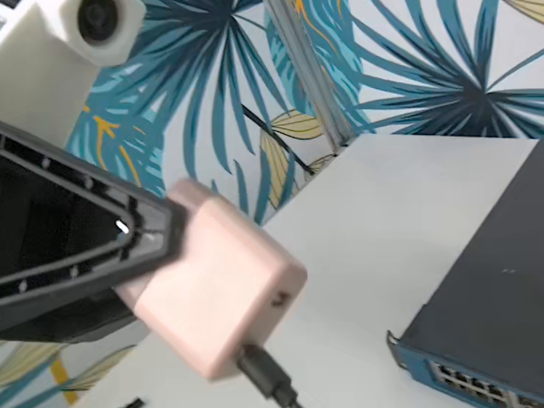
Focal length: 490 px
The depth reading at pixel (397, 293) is 19.8 inches.
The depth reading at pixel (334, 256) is 24.1 inches.
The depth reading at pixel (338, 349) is 19.0 inches.
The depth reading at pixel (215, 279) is 5.4 inches.
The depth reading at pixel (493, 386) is 12.9 inches.
